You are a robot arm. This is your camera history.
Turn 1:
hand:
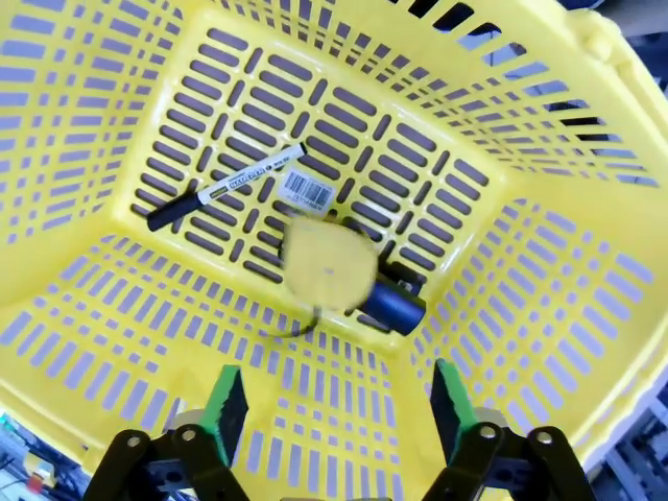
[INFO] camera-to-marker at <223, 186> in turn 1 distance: 27 cm
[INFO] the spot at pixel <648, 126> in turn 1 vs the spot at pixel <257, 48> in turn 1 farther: the spot at pixel <257, 48> in turn 1
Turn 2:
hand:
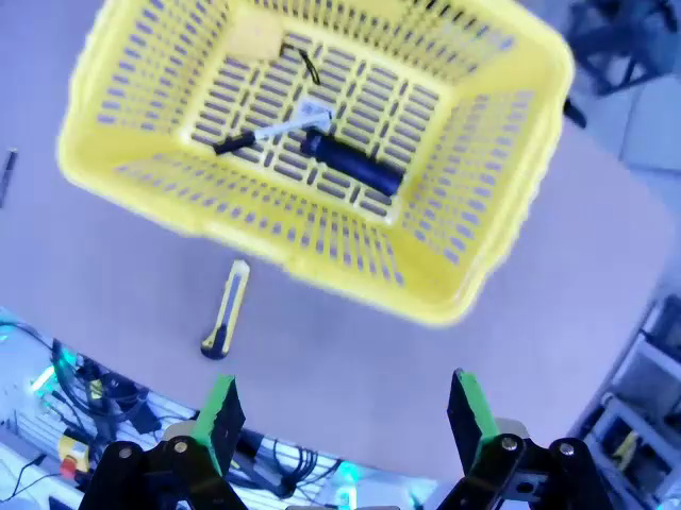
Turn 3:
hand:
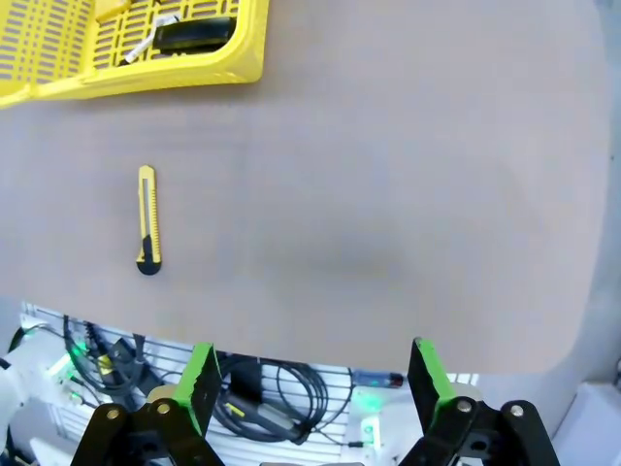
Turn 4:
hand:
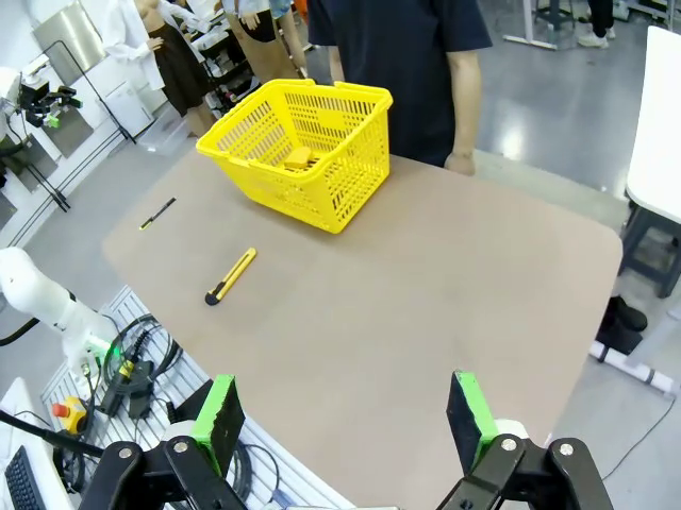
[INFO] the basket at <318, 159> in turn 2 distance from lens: 39 cm
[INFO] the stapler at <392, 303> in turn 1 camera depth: 26 cm
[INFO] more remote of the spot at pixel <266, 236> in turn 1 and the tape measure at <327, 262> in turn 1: the spot at pixel <266, 236> in turn 1
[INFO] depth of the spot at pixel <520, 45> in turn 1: 11 cm
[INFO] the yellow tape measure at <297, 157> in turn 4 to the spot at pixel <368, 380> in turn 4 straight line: 57 cm
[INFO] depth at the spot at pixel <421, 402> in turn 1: 27 cm
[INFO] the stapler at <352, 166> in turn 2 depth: 39 cm
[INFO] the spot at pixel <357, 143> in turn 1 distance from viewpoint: 27 cm
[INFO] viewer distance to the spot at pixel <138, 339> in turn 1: 21 cm
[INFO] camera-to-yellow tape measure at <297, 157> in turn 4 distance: 90 cm
